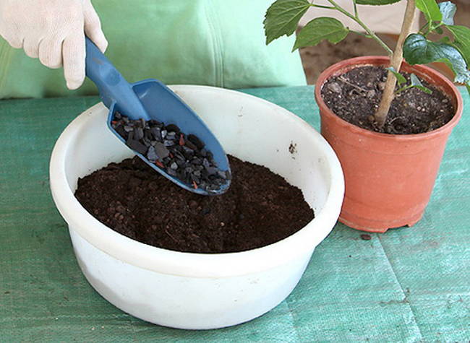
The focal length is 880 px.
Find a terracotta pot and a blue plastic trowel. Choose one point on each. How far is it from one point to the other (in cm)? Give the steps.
Terracotta pot: pixel (386, 157), depth ≈ 84.6 cm
Blue plastic trowel: pixel (158, 111), depth ≈ 88.4 cm
Offset across the image ≈ 22.8 cm
Depth offset = 88.4 - 84.6 = 3.8 cm
Straight-line distance = sqrt(offset across the image^2 + depth offset^2) = sqrt(22.8^2 + 3.8^2) = 23.1 cm
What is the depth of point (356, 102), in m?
0.889
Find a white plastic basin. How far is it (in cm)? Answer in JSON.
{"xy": [199, 272], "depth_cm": 71.8}
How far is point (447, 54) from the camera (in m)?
0.764
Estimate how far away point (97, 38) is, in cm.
83.3
